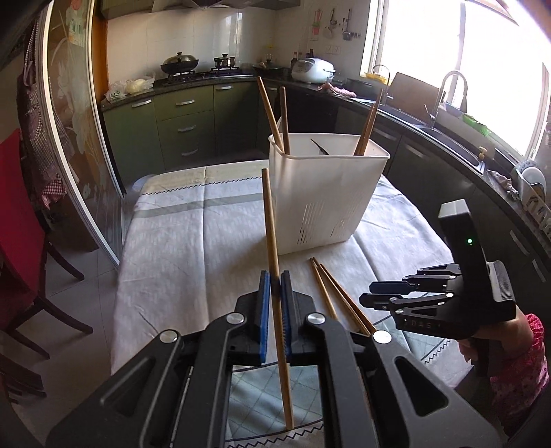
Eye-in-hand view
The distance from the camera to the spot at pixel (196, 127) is 1.50m.
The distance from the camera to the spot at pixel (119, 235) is 1.06m.
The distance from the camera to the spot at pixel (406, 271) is 0.30m.
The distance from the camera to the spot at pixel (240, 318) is 0.08m.
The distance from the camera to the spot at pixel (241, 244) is 0.32m.
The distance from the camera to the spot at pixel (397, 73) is 1.01m.
